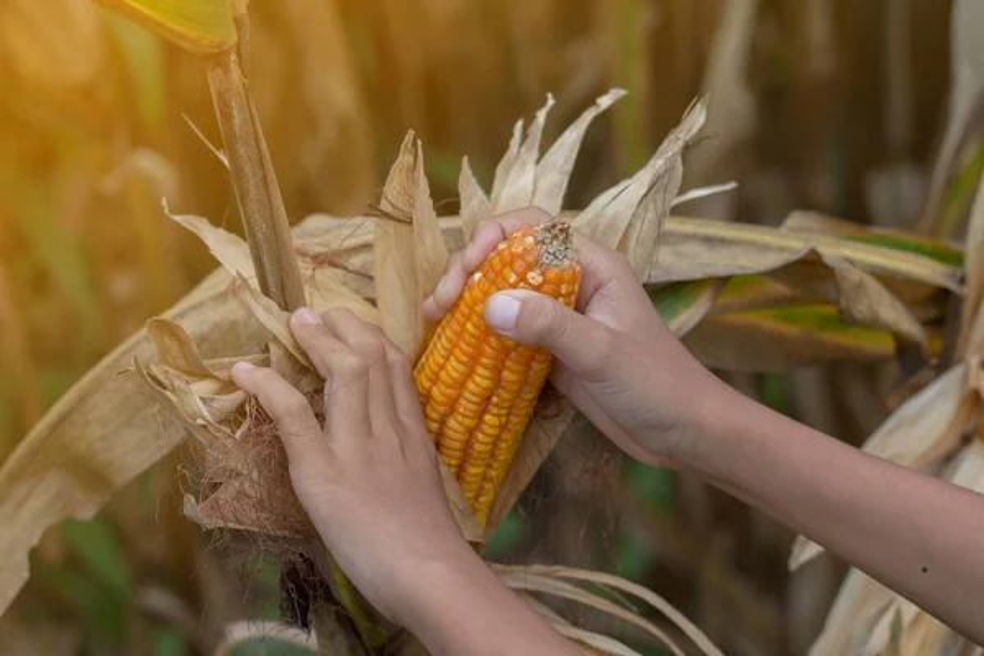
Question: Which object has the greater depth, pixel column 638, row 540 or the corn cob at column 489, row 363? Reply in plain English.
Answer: That would be pixel column 638, row 540.

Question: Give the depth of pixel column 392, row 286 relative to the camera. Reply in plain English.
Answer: Maybe 0.752 metres.

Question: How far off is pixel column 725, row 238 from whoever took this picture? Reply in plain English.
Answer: I'd say 0.863 metres.

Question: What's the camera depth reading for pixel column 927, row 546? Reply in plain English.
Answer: I'd estimate 0.700 metres.

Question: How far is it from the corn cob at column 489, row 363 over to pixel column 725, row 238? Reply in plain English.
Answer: roughly 0.224 metres

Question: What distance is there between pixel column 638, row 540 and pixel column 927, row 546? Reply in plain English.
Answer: Around 0.358 metres.

